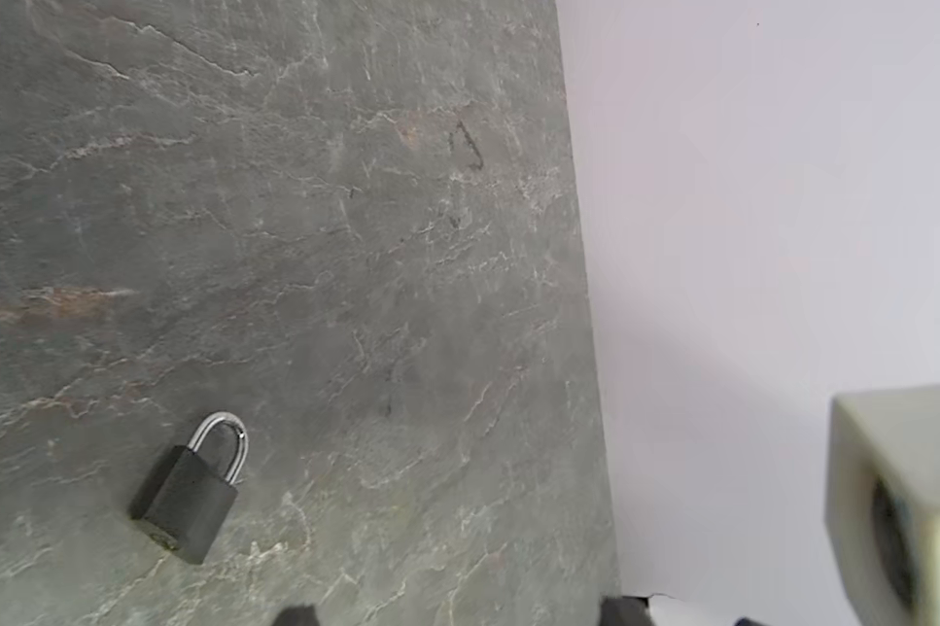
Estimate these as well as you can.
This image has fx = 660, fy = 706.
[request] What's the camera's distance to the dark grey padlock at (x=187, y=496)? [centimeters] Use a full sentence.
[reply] The camera is separated from the dark grey padlock at (x=187, y=496) by 24 centimeters.
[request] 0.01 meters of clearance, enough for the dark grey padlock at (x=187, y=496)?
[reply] no
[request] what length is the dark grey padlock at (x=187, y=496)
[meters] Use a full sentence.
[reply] The true length of the dark grey padlock at (x=187, y=496), not its pixel size, is 0.06 meters.
